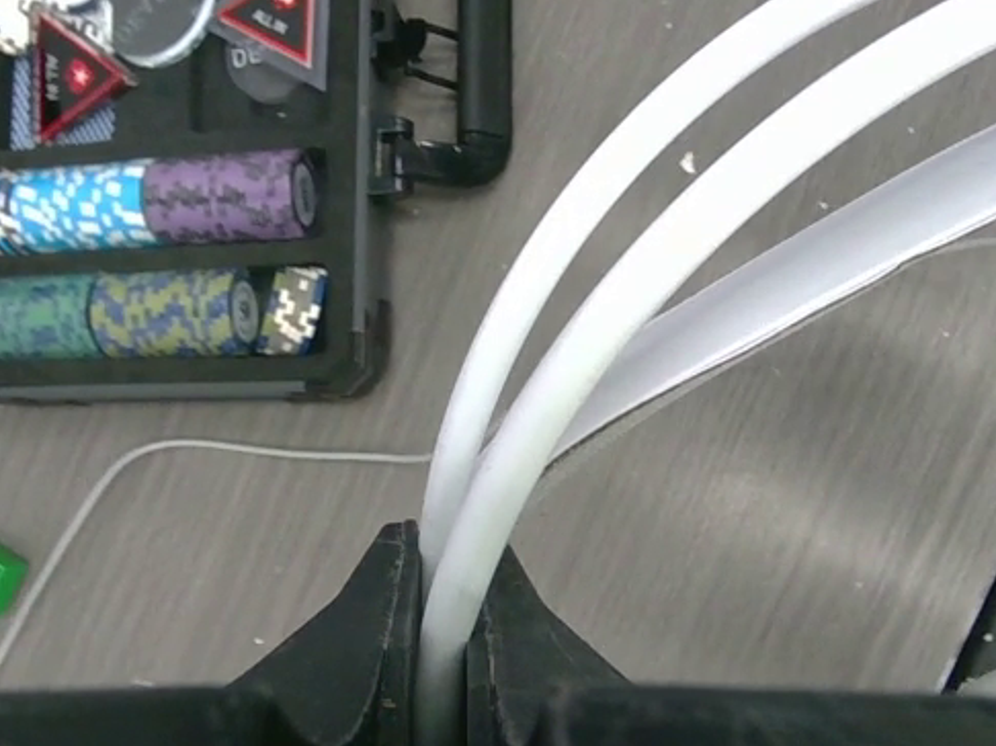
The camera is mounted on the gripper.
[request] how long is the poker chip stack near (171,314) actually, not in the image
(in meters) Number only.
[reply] 0.075
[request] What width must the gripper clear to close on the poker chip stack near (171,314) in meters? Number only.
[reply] 0.037
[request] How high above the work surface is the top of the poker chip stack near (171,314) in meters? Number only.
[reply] 0.069
